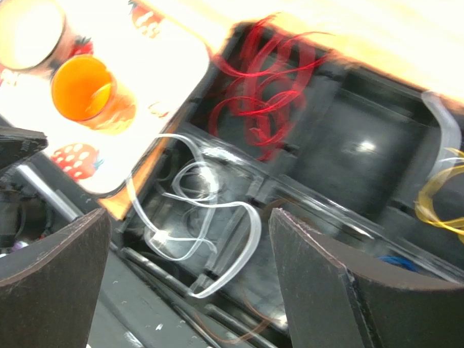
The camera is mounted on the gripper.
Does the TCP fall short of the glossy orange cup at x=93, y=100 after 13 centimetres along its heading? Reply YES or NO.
YES.

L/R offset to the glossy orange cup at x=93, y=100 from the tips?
Left 14.2 centimetres.

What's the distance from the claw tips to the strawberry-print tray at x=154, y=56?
38.8 centimetres.

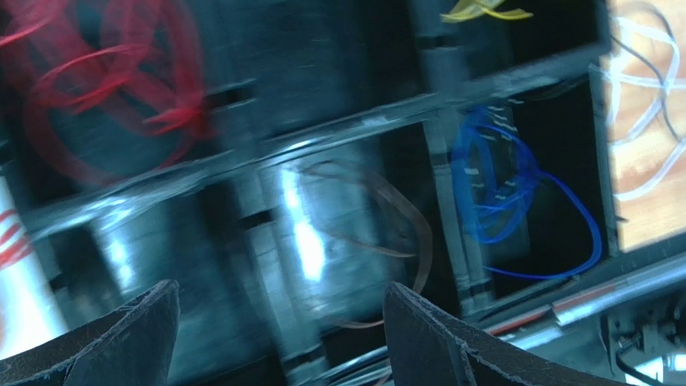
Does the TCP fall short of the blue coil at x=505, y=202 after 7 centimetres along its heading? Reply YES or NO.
YES.

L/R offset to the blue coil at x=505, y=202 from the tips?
Right 18.5 centimetres.

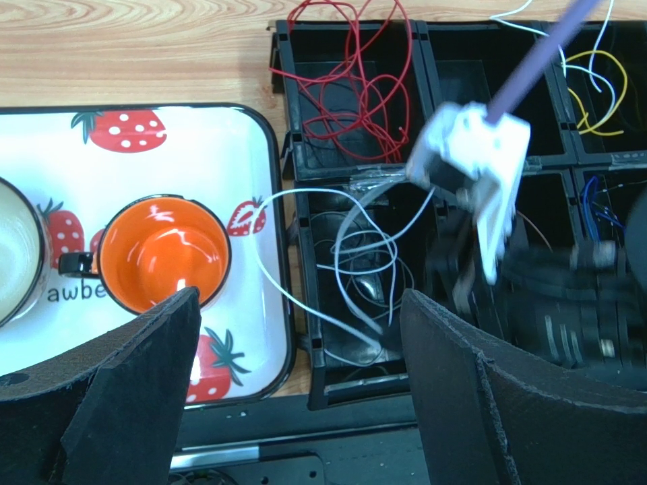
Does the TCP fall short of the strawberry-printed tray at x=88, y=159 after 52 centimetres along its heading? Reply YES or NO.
NO.

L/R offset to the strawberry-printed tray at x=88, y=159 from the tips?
Left 19.3 centimetres.

